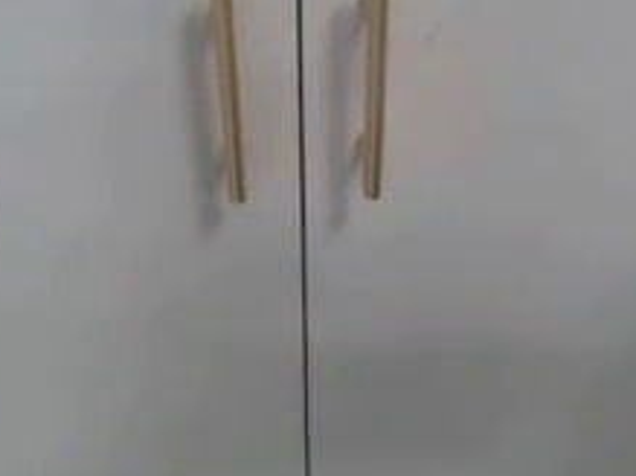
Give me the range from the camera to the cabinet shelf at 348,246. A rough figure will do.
Not found.
